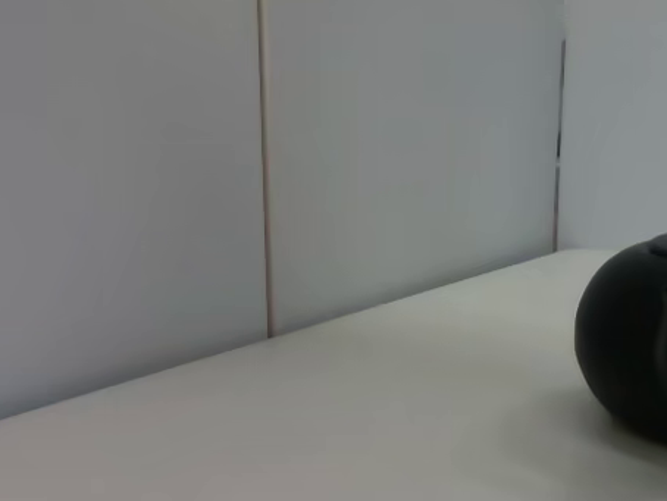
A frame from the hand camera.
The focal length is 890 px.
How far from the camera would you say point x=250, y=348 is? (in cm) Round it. 58 centimetres.
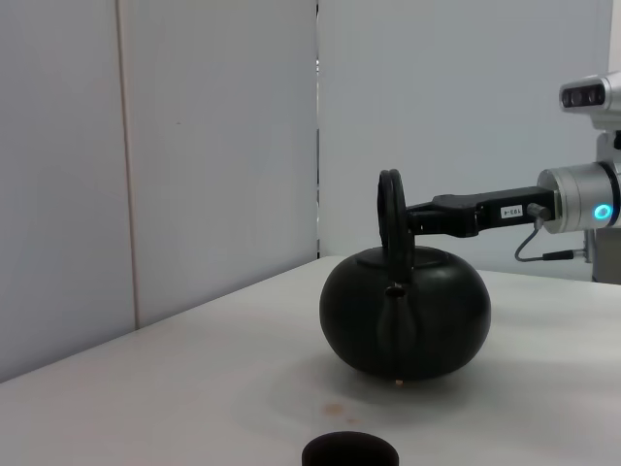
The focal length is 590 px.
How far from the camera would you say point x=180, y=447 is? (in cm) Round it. 38 centimetres.
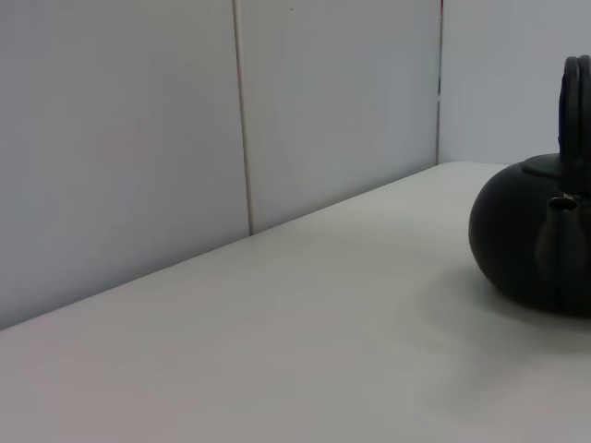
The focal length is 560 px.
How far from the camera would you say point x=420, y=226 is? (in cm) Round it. 55 centimetres.
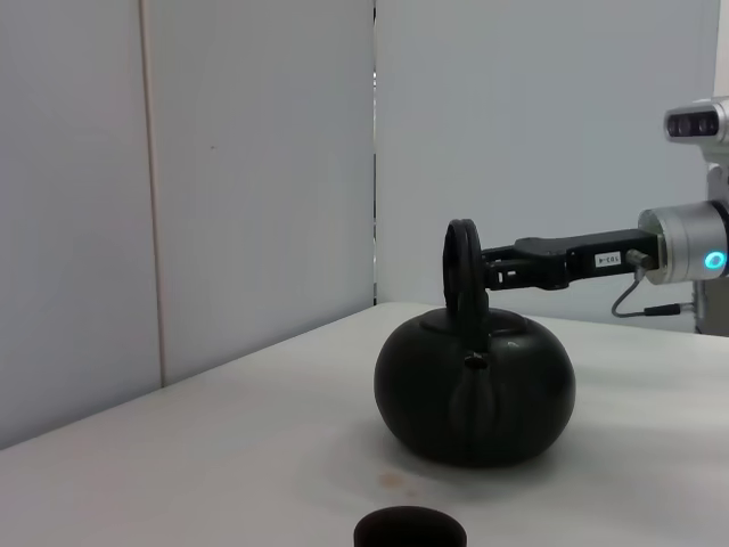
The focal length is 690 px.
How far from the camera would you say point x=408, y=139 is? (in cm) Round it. 90 centimetres.
